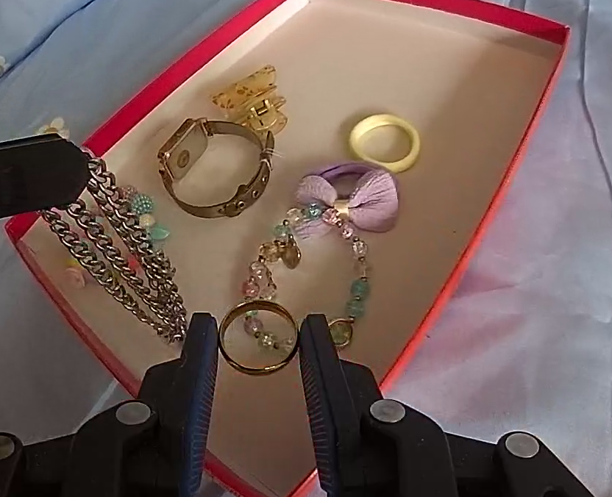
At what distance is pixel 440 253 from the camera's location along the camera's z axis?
0.186m

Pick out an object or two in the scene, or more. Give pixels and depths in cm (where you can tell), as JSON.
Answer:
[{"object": "silver chain", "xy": [119, 263]}, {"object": "gold ring", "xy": [256, 337]}, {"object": "lilac bow tie", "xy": [343, 194]}, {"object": "watch", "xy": [215, 167], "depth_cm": 24.3}, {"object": "red box", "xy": [543, 84]}, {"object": "yellow ring-shaped band", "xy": [385, 142]}]

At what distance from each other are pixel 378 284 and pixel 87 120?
0.295 metres

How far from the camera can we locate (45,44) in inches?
18.65

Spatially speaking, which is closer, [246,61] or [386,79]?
[386,79]

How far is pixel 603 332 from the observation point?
15.2 cm

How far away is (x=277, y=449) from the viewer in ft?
0.509

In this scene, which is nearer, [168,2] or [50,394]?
[50,394]

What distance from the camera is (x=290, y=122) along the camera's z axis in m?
0.252

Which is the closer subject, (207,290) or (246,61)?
(207,290)

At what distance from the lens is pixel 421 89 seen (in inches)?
9.56

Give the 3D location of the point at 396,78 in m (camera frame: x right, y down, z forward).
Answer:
(0.055, -0.099, 0.252)

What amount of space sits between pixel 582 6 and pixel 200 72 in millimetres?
290

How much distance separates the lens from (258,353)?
6.93 inches

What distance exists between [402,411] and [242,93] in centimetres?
20.3

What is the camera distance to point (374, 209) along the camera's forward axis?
0.636 feet

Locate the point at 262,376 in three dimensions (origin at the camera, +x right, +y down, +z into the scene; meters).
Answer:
(-0.016, 0.050, 0.172)

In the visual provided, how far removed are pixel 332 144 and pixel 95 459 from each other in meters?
0.199
